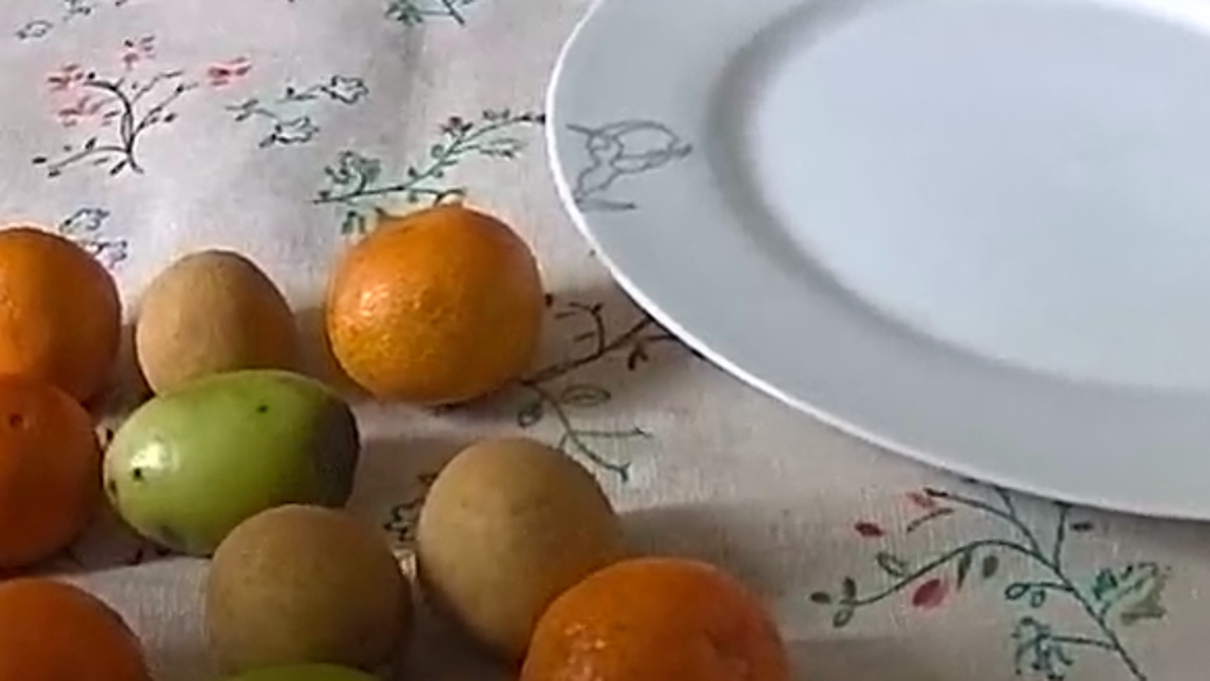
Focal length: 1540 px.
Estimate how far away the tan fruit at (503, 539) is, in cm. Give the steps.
Real span: about 2.6 cm
Edges: (439, 607), (576, 464)
Span in the image = sqrt((576 - 439)^2 + (607 - 464)^2) = 198 px
Depth = focal length * real span / span in the image = 1540 * 2.6 / 198 = 20.2 cm
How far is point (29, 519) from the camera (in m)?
0.224
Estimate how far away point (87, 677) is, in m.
0.190
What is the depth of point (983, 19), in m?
0.312
